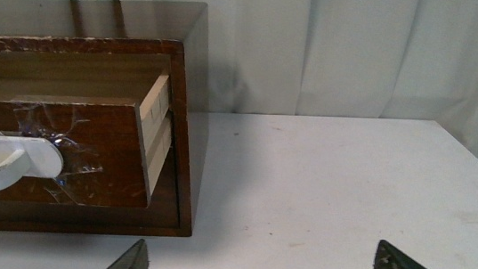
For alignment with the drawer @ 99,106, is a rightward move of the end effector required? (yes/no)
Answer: No
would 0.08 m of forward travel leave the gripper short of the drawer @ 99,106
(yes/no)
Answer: Yes
